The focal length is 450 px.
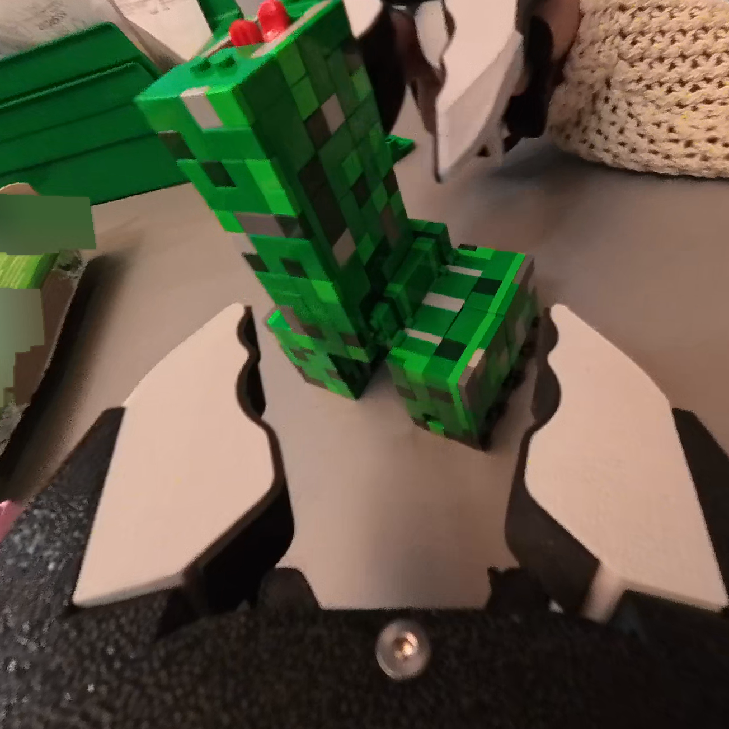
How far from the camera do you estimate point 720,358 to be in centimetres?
17.1

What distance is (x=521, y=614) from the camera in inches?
2.11

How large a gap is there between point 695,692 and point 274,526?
5.6 cm

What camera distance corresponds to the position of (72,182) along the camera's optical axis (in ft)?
1.425

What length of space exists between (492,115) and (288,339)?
0.381ft

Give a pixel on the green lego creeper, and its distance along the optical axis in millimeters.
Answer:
[303,170], 121 millimeters

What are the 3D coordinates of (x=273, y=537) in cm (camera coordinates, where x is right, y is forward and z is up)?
(-1.4, 7.5, -2.7)

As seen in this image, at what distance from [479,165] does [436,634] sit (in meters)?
0.309

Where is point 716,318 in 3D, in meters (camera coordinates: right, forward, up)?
(0.151, 0.181, 0.020)

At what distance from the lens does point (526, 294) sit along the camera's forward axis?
17.2 cm

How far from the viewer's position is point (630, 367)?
0.095 m

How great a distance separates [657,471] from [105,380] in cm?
29.4

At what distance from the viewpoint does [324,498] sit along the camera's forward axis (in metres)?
0.193

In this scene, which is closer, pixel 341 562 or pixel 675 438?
pixel 675 438

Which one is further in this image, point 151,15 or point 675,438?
point 151,15

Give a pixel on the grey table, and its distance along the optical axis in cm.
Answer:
[675,321], 18.7 cm

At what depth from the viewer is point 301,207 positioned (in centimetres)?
12.3

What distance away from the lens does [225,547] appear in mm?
67

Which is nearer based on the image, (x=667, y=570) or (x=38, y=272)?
(x=667, y=570)
